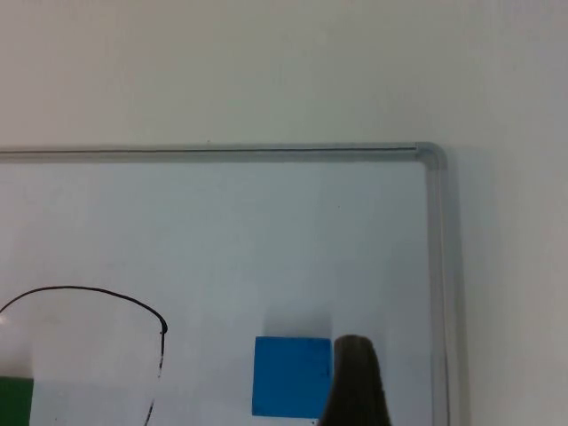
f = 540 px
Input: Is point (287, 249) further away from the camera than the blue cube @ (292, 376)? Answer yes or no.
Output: yes
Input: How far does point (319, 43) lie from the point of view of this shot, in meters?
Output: 0.50m from the camera.
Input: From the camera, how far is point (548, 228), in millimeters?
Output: I'd say 413mm.
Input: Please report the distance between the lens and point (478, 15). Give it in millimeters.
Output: Roughly 490mm.
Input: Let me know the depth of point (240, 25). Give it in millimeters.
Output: It's about 524mm away.
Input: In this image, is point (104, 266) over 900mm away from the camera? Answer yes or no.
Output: no
